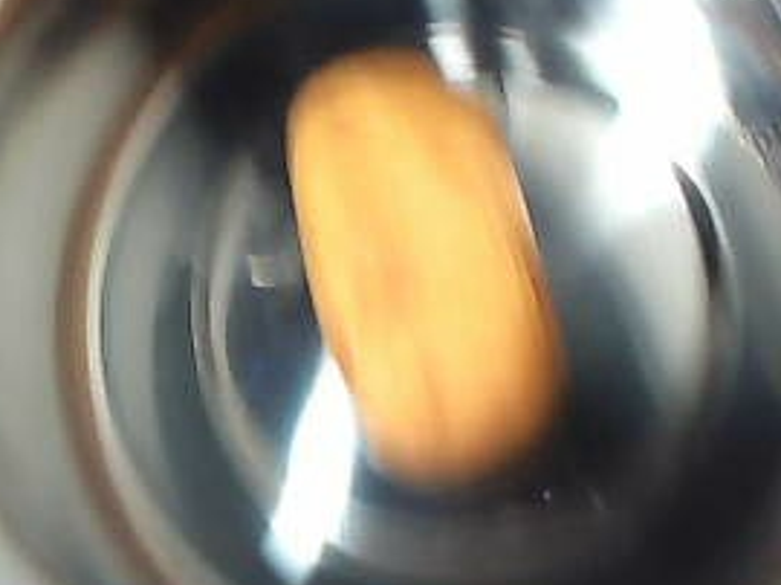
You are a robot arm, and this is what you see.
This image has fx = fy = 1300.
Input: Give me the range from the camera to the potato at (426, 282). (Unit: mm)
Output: Roughly 271 mm.
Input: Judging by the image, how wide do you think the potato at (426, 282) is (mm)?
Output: It measures about 48 mm.
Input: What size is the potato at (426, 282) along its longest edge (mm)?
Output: It measures roughly 99 mm.
